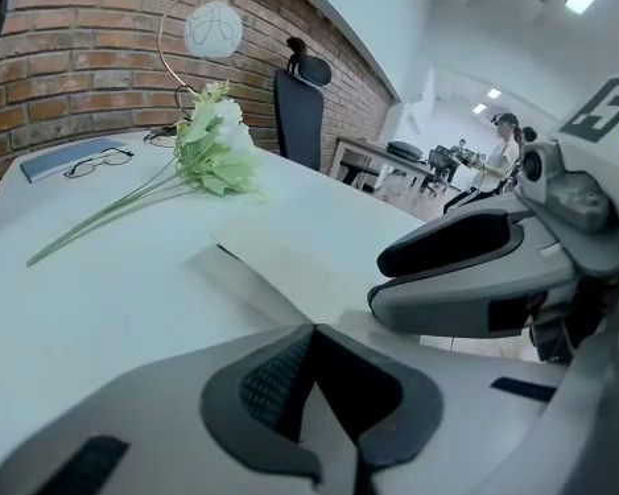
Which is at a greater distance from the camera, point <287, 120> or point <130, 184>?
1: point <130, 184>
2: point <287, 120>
2
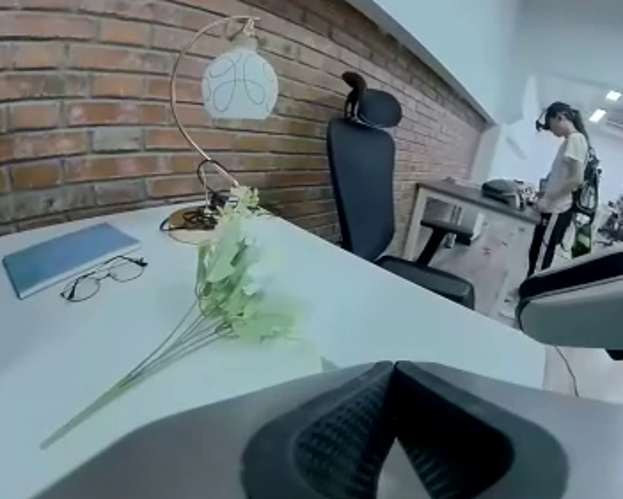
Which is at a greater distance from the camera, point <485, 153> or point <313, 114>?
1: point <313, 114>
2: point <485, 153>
2
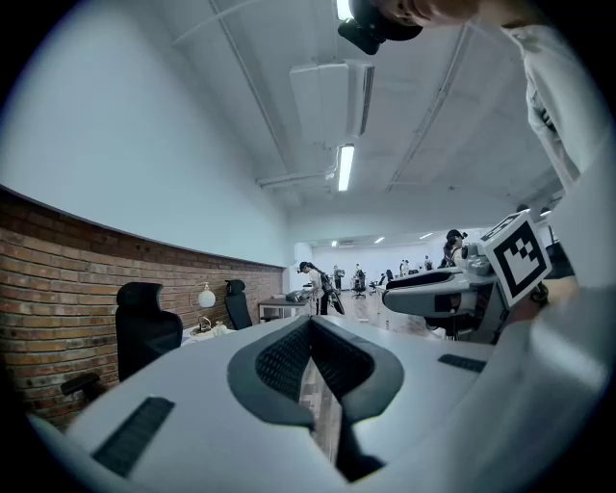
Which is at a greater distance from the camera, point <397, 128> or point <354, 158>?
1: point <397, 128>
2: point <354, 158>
2
